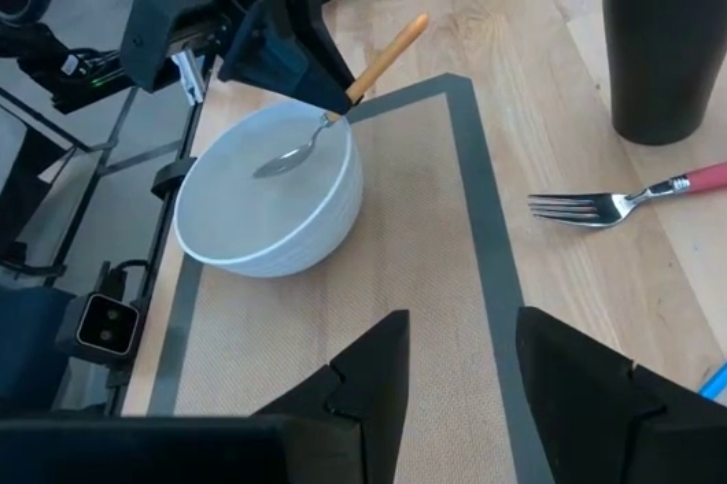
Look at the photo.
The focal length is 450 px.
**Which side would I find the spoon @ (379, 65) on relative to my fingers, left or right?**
Left

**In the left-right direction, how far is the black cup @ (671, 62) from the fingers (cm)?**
Right by 13.1cm

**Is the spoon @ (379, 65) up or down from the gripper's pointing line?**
Up

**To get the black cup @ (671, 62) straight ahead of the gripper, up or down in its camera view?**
Up

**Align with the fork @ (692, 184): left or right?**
Right

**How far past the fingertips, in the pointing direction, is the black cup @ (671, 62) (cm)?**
Approx. 17.4cm

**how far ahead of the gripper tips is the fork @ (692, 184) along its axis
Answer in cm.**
Approx. 17.9cm

